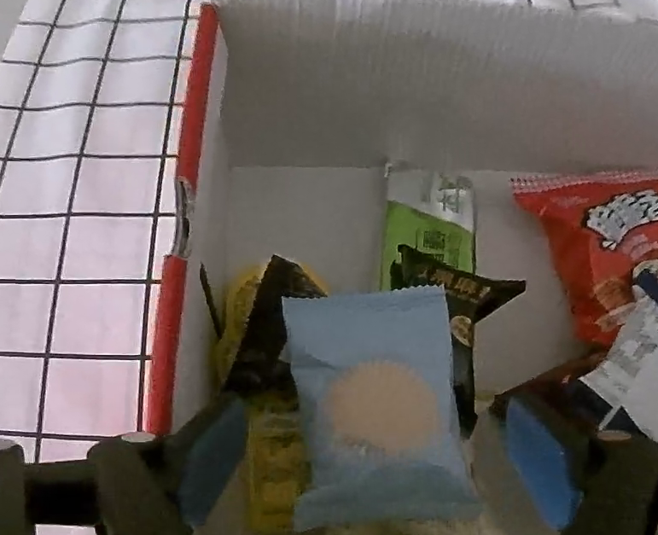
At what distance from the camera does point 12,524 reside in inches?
2.82

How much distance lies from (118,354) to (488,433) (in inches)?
6.65

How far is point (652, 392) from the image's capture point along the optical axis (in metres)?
0.20

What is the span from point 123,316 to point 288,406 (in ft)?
0.31

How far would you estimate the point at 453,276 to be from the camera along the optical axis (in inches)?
9.72

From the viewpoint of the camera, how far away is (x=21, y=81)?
0.35 metres

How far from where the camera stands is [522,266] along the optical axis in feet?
1.02

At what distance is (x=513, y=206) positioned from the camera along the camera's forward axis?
0.33 m

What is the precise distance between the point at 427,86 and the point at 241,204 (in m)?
0.11

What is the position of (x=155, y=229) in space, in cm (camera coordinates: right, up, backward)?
(-8.7, 1.8, -31.1)

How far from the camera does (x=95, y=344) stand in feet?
0.92

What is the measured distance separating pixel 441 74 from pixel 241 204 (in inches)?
4.63

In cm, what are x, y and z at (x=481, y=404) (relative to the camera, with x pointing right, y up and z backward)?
(6.7, -6.1, -27.4)

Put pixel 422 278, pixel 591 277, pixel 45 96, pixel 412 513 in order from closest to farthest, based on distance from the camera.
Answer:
1. pixel 412 513
2. pixel 422 278
3. pixel 591 277
4. pixel 45 96

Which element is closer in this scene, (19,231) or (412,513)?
(412,513)

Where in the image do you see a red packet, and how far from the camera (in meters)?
(624, 239), 0.284 meters

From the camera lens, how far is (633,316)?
22.5 centimetres

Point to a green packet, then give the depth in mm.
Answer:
[427, 220], 296 mm

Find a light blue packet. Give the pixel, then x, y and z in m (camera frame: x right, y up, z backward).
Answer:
(379, 409), at (0.016, -0.047, -0.205)

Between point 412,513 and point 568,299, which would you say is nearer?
point 412,513
